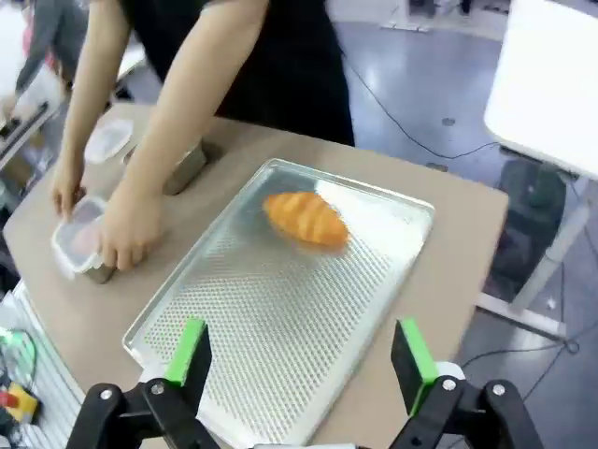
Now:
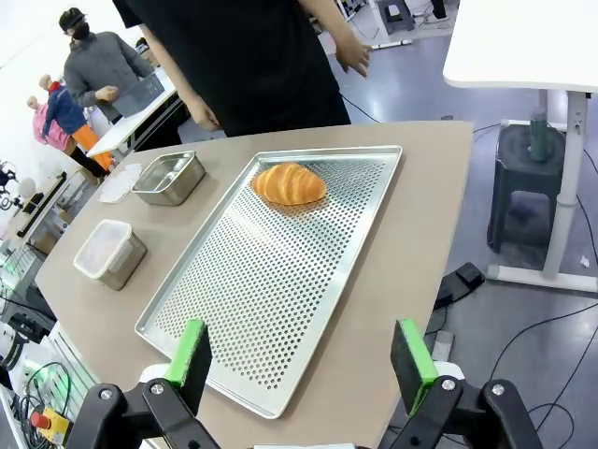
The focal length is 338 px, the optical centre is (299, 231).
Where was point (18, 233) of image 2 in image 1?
out of view
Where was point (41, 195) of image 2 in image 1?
[18, 122]
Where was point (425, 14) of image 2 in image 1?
[448, 6]
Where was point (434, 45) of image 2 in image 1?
[452, 41]
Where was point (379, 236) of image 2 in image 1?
[398, 306]
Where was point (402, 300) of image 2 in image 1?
hidden
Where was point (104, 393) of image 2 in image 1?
on the gripper
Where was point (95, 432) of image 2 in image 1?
on the gripper
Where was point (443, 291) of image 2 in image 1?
hidden
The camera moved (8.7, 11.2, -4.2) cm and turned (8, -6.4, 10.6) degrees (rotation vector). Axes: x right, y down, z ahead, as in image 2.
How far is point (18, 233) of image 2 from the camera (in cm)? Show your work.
Match in image 1: out of view, so can't triangulate
Depth ≈ 152.1 cm
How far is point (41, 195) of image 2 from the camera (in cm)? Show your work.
Match in image 1: (18, 122)
Lens distortion: too large to triangulate
Depth ≈ 178.0 cm
